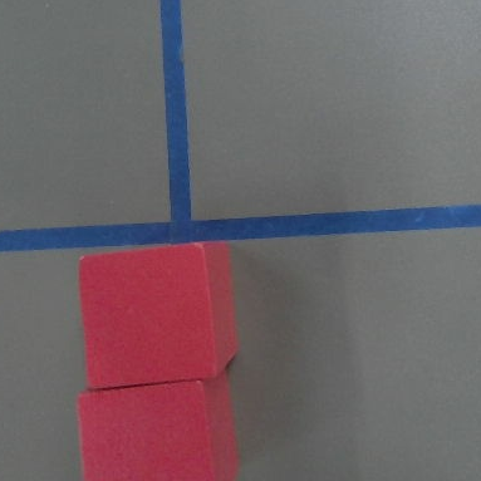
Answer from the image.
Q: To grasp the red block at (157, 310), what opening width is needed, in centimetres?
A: 6.1 centimetres
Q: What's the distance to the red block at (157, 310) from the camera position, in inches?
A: 8.7 inches
